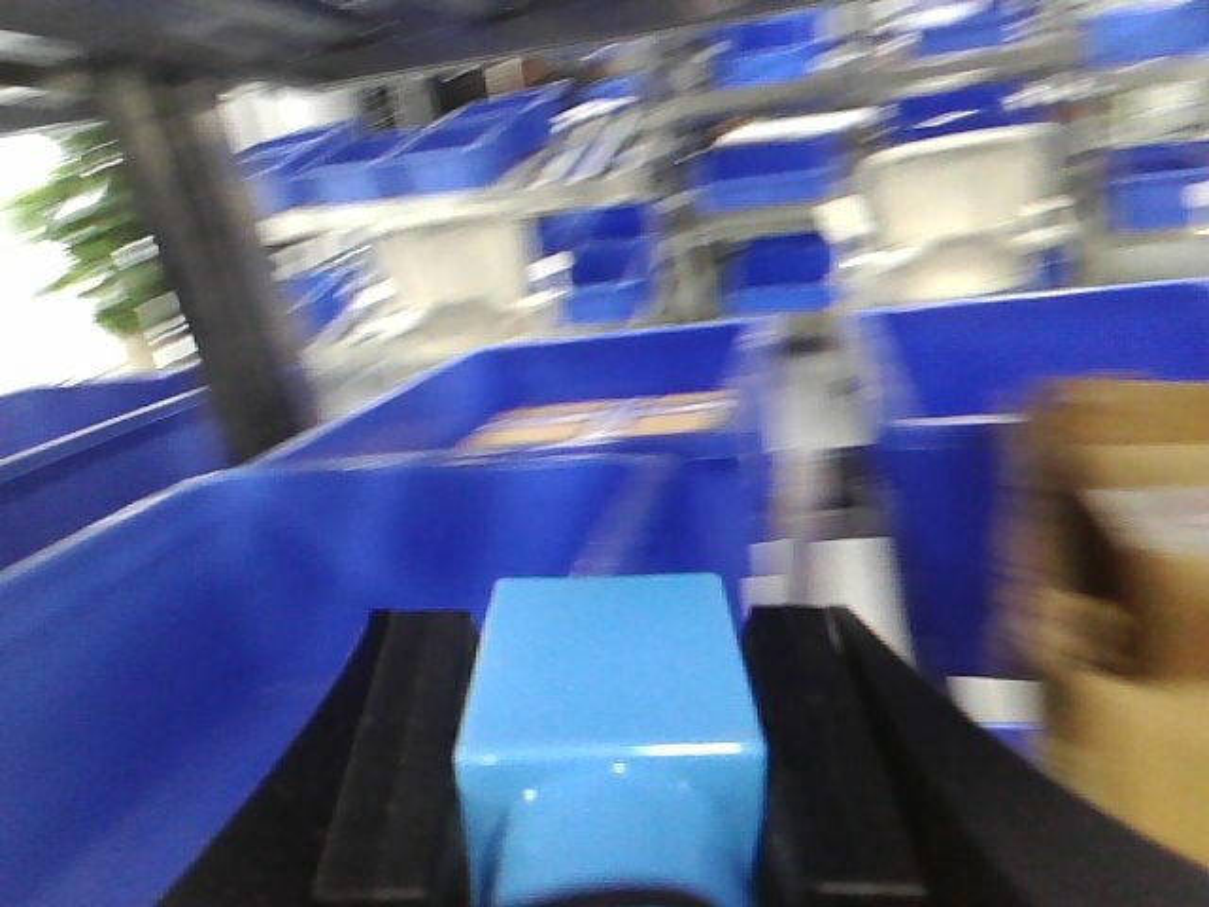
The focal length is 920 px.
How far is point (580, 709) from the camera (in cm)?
8.8
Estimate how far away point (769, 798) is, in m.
0.080
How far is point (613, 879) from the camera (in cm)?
7.8
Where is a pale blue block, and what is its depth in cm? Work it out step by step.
Position in the image: (609, 739)
Edges: (459, 739), (762, 739)
Apparent size = 762 - 459 = 303 px
Physical size ≈ 2.7 cm
Distance = focal length · physical size / apparent size = 920 · 2.7 / 303 = 8.2 cm
